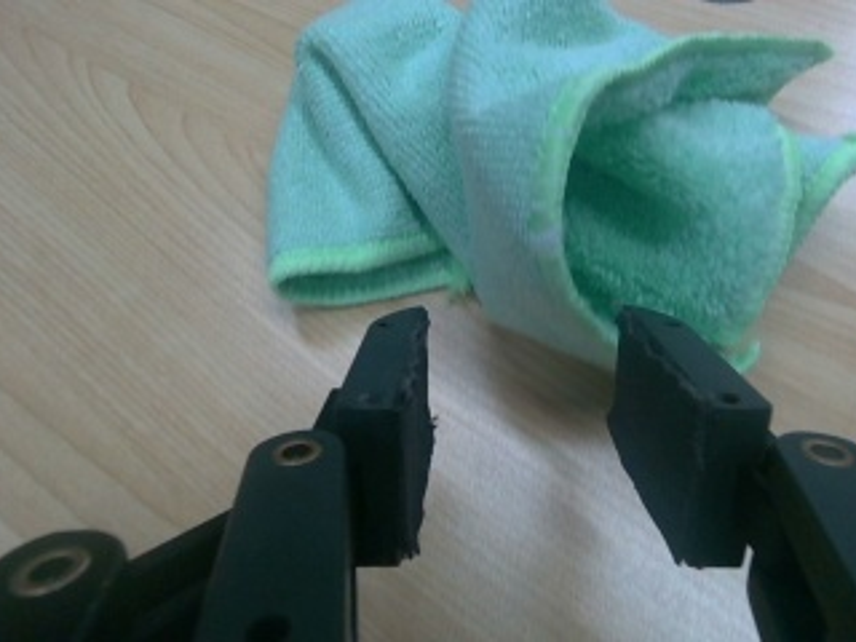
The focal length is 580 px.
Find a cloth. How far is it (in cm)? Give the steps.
Location: (603, 172)
Endpoints: (280, 123), (812, 222)
Size in the image = sqrt((812 - 280)^2 + (222 - 123)^2) = 541 px
Actual size: about 15.2 cm
Depth = focal length * actual size / size in the image = 580 * 15.2 / 541 = 16.3 cm
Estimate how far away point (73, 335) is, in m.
0.166
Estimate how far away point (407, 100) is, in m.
0.153
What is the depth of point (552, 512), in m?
0.141
